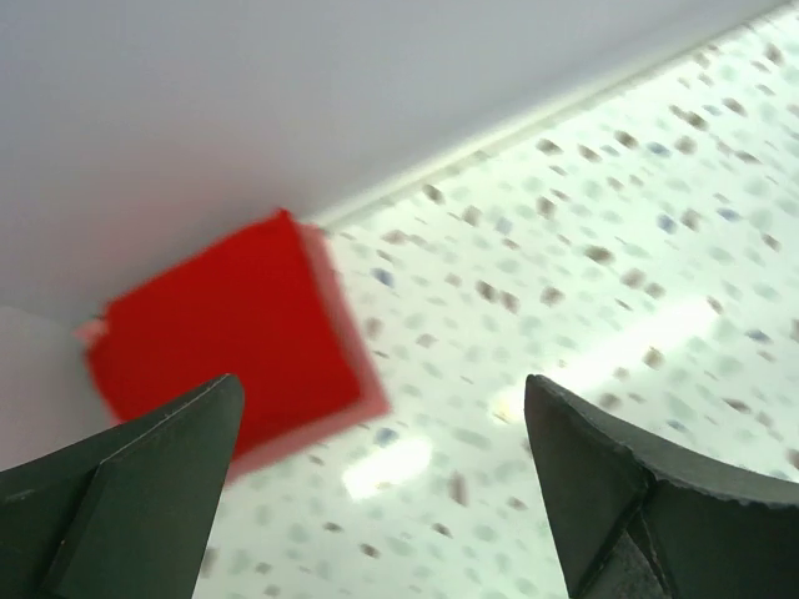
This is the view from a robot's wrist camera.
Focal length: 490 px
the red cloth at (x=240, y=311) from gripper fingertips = 336 millimetres
